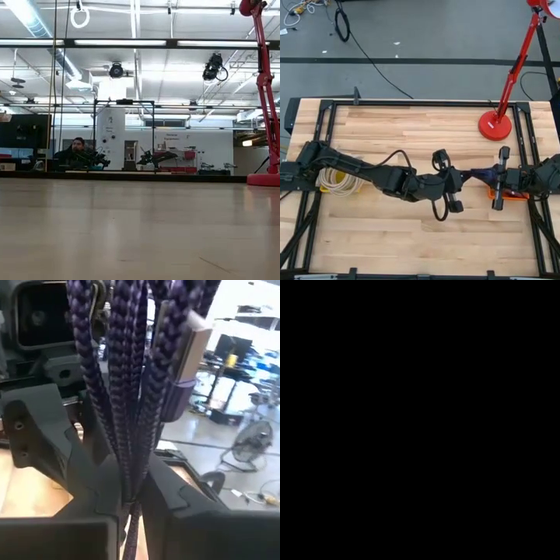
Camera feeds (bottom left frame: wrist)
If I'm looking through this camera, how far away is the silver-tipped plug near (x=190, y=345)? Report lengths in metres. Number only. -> 0.07
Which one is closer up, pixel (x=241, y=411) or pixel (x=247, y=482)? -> pixel (x=247, y=482)
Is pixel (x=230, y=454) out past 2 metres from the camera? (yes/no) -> yes
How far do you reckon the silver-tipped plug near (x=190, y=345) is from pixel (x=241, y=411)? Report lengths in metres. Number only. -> 5.42
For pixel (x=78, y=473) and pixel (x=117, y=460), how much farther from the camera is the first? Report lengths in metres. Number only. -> 0.03
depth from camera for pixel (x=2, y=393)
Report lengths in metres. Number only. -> 0.13
